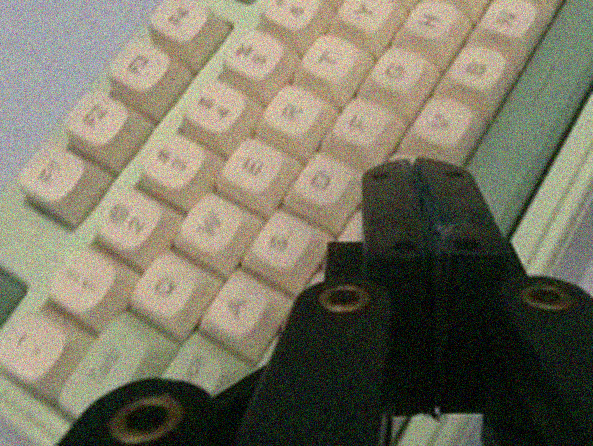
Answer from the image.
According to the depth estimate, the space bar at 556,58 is 14.7 centimetres from the camera.
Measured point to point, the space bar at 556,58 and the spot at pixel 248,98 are 8.4 centimetres apart.
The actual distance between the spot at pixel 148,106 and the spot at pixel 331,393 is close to 12.9 centimetres.
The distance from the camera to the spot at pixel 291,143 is 15.8 centimetres.
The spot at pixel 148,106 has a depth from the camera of 17.2 centimetres.
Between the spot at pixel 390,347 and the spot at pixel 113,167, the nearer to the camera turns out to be the spot at pixel 390,347.
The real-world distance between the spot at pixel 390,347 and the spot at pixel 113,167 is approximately 12.1 centimetres.
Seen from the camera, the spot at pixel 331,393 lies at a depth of 6.2 centimetres.
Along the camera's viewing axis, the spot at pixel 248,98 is 16.5 centimetres out.
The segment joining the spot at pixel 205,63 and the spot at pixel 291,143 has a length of 4.2 centimetres.
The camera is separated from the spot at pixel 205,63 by 17.9 centimetres.
